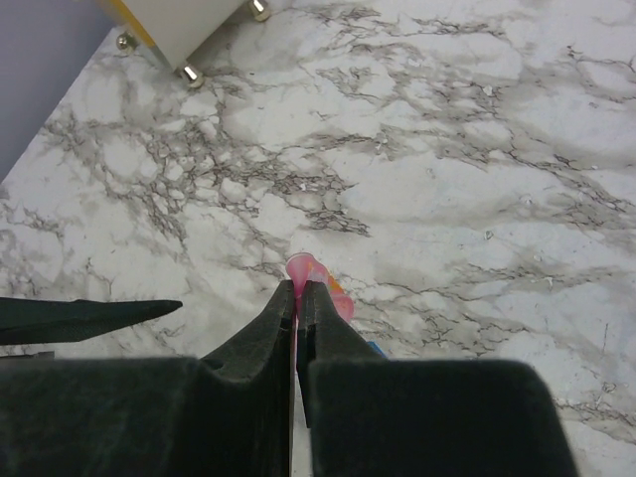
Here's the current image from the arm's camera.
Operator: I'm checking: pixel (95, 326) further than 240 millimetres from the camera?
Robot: No.
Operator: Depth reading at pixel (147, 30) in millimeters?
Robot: 394 millimetres.
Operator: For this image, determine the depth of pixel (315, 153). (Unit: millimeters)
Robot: 417 millimetres.
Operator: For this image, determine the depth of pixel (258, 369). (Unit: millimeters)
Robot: 71 millimetres.
